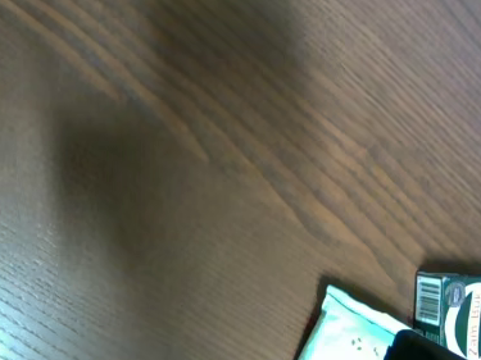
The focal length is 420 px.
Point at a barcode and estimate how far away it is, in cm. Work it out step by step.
Pixel: (427, 305)
Edges: (427, 322), (429, 278)
Span in pixels = sqrt((429 - 427)**2 + (322 - 278)**2) = 44 px
True span ~ 3.0 cm
Depth = focal length * true span / span in pixels = 420 * 3.0 / 44 = 28.6 cm
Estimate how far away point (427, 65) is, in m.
0.29
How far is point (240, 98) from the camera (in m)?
0.25
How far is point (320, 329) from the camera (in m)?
0.25
